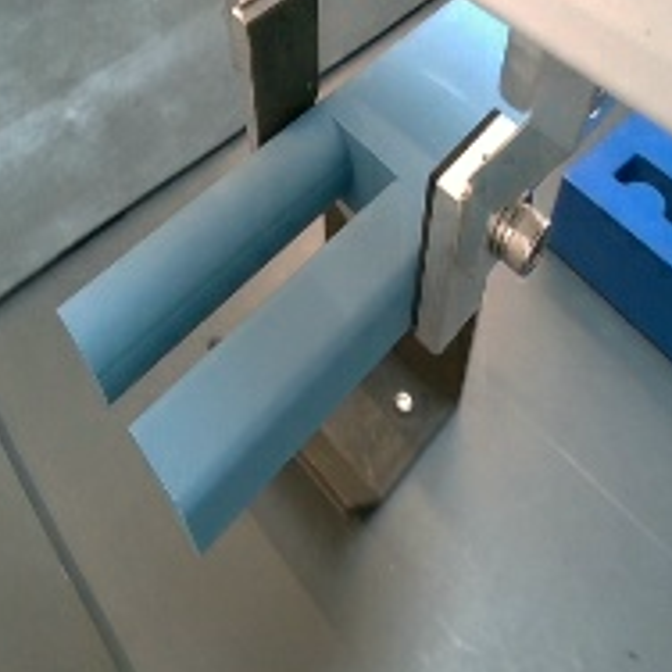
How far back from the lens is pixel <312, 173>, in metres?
roughly 0.152 metres

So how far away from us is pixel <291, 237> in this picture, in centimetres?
roughly 15.4 centimetres

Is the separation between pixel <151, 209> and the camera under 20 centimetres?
no

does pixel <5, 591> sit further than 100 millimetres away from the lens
yes

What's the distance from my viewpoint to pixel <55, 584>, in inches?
roughly 11.7 inches

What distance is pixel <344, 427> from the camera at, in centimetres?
roughly 34.9 centimetres

